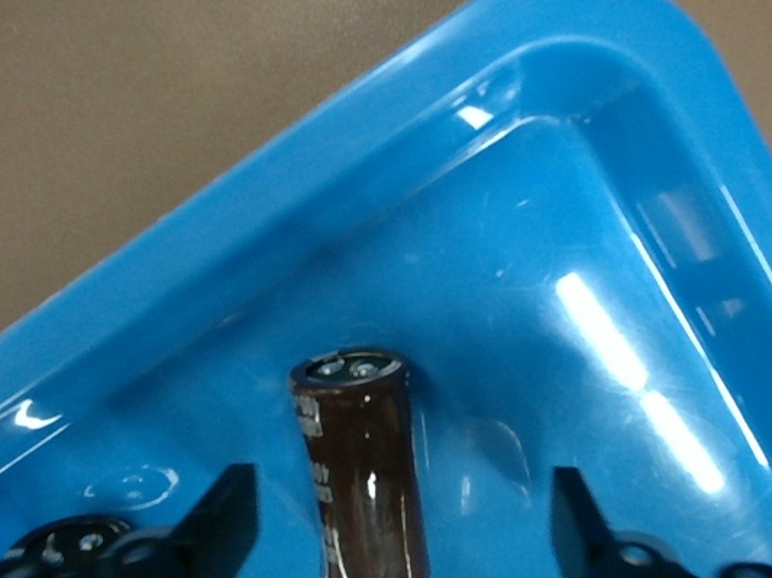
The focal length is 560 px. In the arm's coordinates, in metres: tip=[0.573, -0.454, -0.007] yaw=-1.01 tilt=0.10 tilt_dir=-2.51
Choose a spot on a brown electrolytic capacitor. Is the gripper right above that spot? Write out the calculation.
Brown electrolytic capacitor: at (361, 480)
Going straight down, the gripper lands at: (403, 502)
Offset right in the image ≈ -0.007 m
Offset up in the image ≈ 0.025 m
Image right, in the arm's axes = (cos(yaw), sin(yaw)) = (cos(-1.01), sin(-1.01)) = (0.532, -0.847)
Image up, in the arm's axes = (-sin(yaw), cos(yaw)) = (0.847, 0.532)
Move = offset right × image right + offset up × image up = -0.007 × (0.532, -0.847) + 0.025 × (0.847, 0.532) = (0.017, 0.019) m
Target = tip + move = (0.573, -0.454) + (0.017, 0.019) = (0.590, -0.435) m
Distance to move = √(0.017² + 0.019²) = 0.025 m
Lined up (within 0.02 m)? 0.025 ≥ 0.02, so no
